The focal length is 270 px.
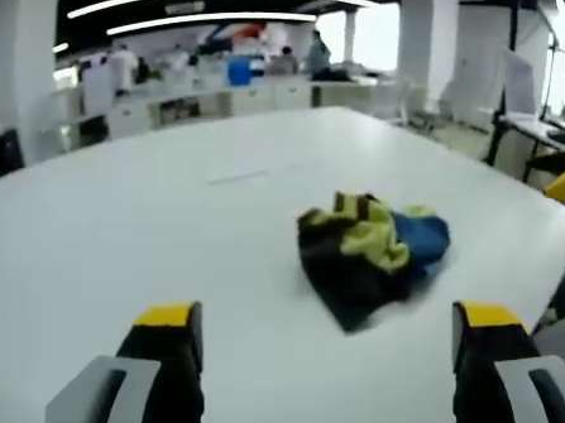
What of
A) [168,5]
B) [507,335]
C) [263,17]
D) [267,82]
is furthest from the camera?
[263,17]

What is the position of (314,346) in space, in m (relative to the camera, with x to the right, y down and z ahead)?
(0.027, 0.137, 0.247)

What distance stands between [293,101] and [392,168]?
2.084 meters

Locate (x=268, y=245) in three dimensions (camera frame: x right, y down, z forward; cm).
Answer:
(-2.1, 4.9, 38.8)

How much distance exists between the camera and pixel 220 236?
0.411 meters

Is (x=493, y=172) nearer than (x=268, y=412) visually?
No

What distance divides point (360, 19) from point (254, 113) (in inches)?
180.35

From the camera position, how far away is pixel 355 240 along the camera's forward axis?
306 mm

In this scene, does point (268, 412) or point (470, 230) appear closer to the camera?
point (268, 412)

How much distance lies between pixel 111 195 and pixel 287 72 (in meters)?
4.153

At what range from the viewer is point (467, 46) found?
128.34 inches

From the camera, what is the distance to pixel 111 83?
1800 millimetres

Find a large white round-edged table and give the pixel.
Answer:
(62, 260)

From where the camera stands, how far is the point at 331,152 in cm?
70.4

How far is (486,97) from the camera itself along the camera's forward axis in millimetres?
3286

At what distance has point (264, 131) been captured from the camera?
35.25 inches

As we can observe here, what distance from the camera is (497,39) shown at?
8.749 feet

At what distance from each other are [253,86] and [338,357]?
94.45 inches
